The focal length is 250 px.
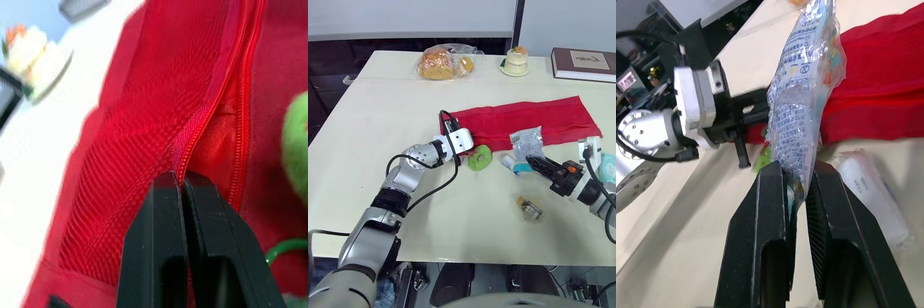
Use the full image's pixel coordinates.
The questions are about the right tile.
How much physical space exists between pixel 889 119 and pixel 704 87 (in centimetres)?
16.6

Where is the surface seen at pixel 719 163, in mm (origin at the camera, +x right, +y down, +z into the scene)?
(-71, 13, 354)

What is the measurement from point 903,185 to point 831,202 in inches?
5.59

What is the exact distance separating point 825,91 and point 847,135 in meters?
0.152

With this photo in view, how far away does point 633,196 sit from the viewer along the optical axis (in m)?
0.315

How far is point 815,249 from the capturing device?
0.070 meters

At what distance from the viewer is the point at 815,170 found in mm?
83

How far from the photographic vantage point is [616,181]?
10.90 inches

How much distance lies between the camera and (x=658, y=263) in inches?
12.07

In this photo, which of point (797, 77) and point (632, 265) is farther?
point (632, 265)

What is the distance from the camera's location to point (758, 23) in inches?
25.63

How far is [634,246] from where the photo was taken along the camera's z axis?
366 millimetres

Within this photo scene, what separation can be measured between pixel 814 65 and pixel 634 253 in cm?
38.2

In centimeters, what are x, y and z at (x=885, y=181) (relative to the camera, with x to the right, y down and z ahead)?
(8.8, 2.1, 19.3)

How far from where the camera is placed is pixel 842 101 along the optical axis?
0.839 ft

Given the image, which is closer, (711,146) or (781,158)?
(781,158)

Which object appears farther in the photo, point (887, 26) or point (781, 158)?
point (887, 26)
